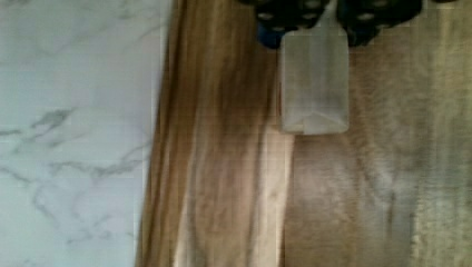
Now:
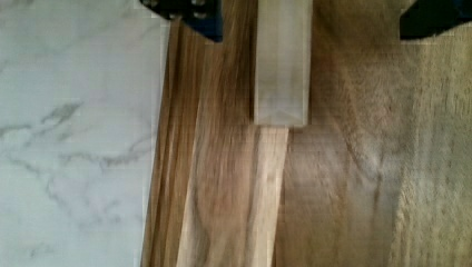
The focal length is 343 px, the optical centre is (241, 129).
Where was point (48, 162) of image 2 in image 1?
[36, 172]
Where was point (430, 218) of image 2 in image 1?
[450, 244]
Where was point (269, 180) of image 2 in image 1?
[273, 197]
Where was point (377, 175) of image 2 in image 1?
[390, 193]
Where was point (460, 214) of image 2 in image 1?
out of view
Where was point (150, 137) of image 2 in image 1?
[145, 147]
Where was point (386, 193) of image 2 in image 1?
[401, 213]
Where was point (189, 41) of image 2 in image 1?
[189, 45]
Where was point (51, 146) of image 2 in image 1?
[40, 154]
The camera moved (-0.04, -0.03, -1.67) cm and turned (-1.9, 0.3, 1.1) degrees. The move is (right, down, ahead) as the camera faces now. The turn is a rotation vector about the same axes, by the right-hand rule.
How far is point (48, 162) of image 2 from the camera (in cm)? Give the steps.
Same point in image 1: (36, 172)
Lens distortion: small
Corrected for the turn = (36, 172) rotated by (1.9, -0.3, -1.1) degrees = (35, 165)
Disparity in x = 35 - 48 = -13 px
Pixels from centre = 35 - 241 = -206 px
Depth = (focal length * move right - pixels from centre * move ahead) / disparity = (343 * (-0.04) - (-206) * (-1.67)) / (-13) = (-13.72 - 344.02) / (-13) = -357.74 / (-13) = 27.5 cm
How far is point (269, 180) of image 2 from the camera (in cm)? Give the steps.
Same point in image 1: (273, 197)
Lens distortion: small
Corrected for the turn = (273, 197) rotated by (1.9, -0.3, -1.1) degrees = (272, 185)
Disparity in y = 185 - 180 = 5 px, too small to triangulate
Depth by eye: about 23.1 cm
